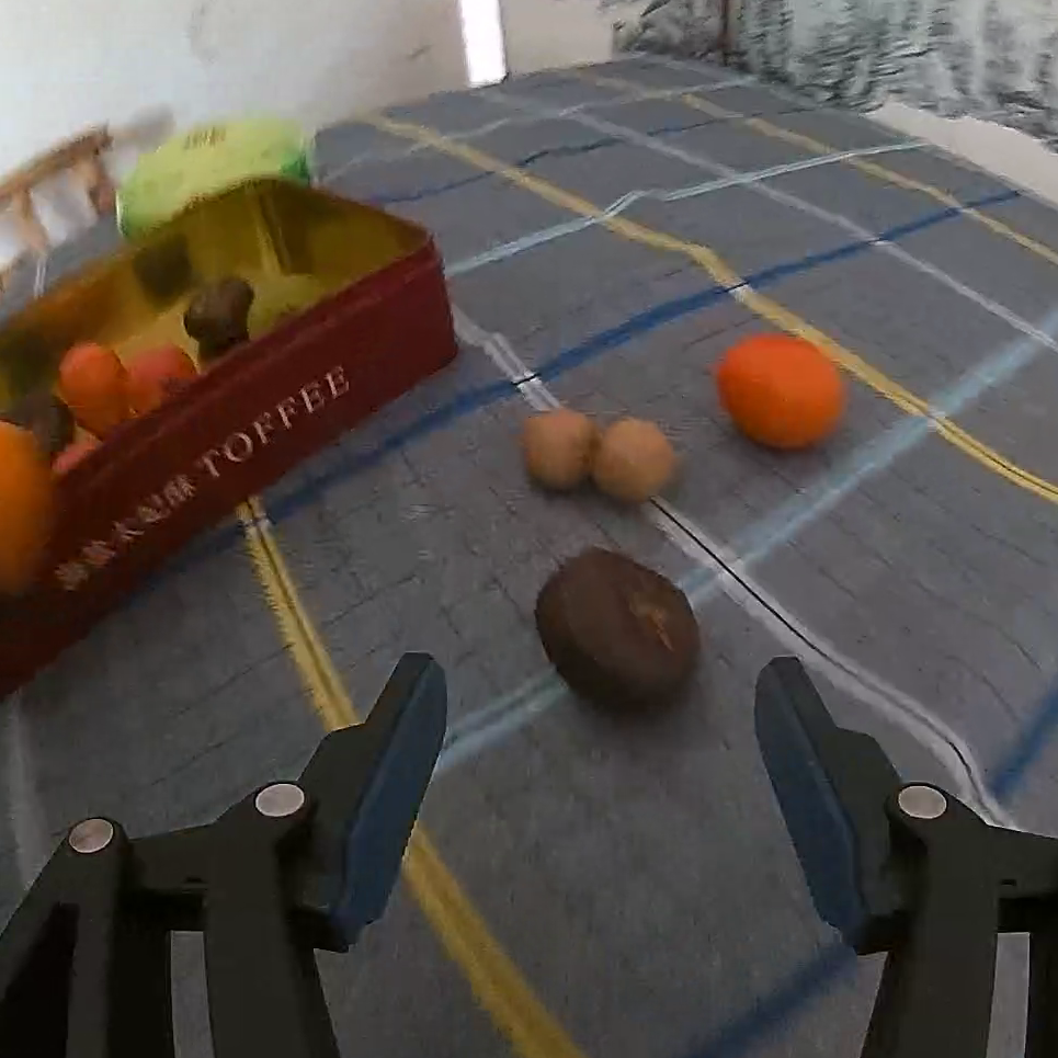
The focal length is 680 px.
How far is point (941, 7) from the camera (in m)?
0.458
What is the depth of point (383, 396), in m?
0.238
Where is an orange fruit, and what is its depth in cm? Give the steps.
Position in the image: (780, 390)
Opposite edges: (718, 391), (843, 391)
Size in the image = 843 - 718 = 125 px
True size ≈ 4.0 cm
Depth = focal length * true size / size in the image = 680 * 4.0 / 125 = 21.8 cm
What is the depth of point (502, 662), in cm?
16.9
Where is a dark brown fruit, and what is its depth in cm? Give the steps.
Position in the image: (615, 628)
Opposite edges: (541, 593), (692, 673)
Size in the image = sqrt((692 - 541)^2 + (673 - 593)^2) = 171 px
True size ≈ 3.9 cm
Depth = focal length * true size / size in the image = 680 * 3.9 / 171 = 15.5 cm
